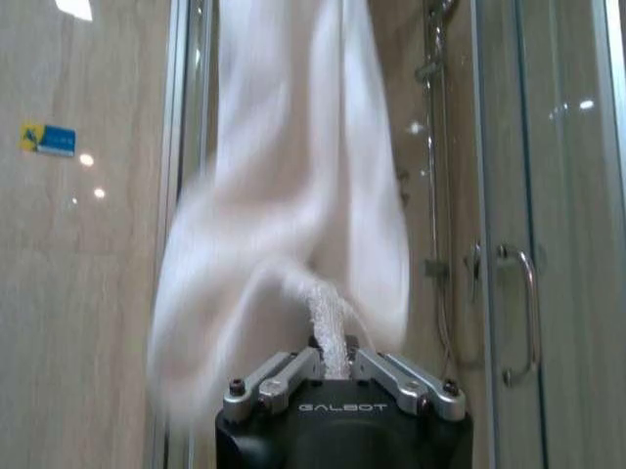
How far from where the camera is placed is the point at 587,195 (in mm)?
763

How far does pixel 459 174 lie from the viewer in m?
1.086

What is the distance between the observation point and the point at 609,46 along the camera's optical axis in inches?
28.20

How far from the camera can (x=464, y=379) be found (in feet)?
3.305

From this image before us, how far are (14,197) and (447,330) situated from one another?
133.4 cm

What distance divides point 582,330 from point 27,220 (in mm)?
1463

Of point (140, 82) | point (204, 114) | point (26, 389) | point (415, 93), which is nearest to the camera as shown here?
point (204, 114)

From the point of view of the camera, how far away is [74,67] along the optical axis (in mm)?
963

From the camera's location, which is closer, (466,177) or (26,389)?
(26,389)

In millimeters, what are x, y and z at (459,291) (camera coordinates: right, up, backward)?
(469, -127, -1053)

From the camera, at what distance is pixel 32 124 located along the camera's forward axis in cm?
90.2

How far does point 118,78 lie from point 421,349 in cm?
124.3

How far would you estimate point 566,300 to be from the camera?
0.792m

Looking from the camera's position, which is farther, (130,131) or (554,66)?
(130,131)

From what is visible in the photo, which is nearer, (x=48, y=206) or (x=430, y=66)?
(x=48, y=206)

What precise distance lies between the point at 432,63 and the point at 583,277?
0.720 meters

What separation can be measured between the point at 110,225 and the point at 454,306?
3.681 ft

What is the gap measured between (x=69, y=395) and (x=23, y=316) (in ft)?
0.661

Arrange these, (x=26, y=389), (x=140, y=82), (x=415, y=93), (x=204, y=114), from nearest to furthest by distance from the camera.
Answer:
(x=204, y=114), (x=26, y=389), (x=140, y=82), (x=415, y=93)

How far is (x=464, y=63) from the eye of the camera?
1.088 m

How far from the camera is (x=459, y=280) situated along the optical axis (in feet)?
3.477

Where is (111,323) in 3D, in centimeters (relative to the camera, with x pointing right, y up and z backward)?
(-62.1, -18.8, -94.3)

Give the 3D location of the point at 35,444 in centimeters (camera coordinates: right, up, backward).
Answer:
(-75.1, -40.6, -83.7)
